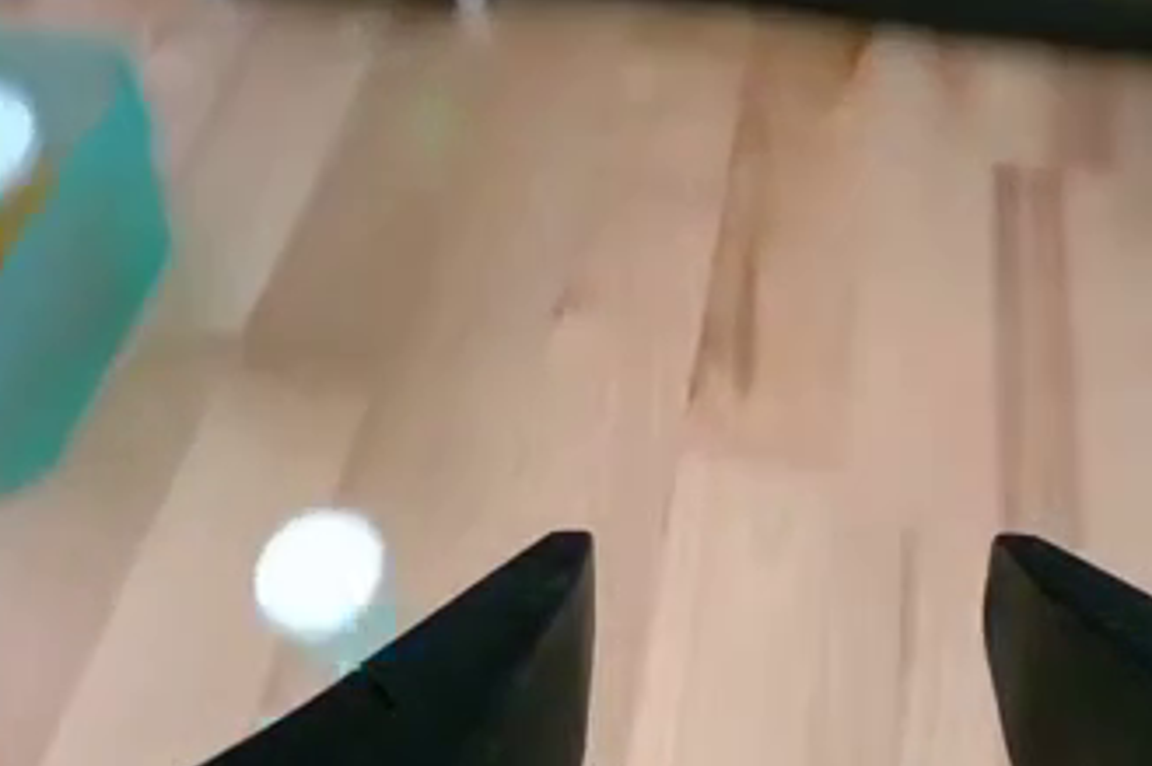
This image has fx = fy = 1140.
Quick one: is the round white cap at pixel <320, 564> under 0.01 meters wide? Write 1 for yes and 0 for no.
0
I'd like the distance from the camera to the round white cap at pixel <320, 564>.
approximately 0.243 meters
